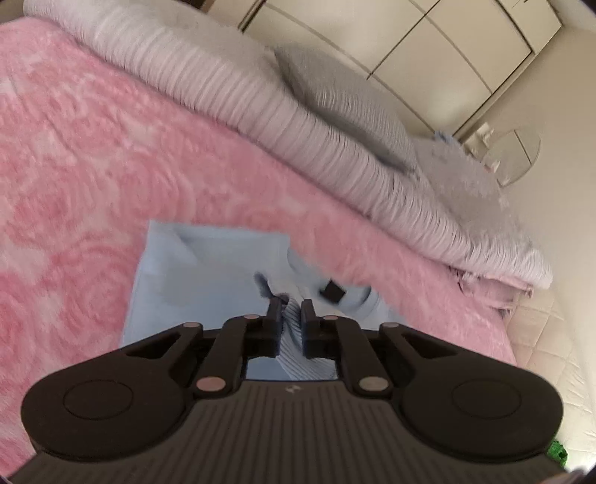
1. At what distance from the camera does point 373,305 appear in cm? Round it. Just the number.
40
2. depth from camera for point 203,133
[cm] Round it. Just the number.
40
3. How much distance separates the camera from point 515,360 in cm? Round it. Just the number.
68
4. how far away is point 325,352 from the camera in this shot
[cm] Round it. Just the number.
10
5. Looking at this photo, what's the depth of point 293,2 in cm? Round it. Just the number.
126
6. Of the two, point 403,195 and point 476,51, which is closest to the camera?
point 403,195
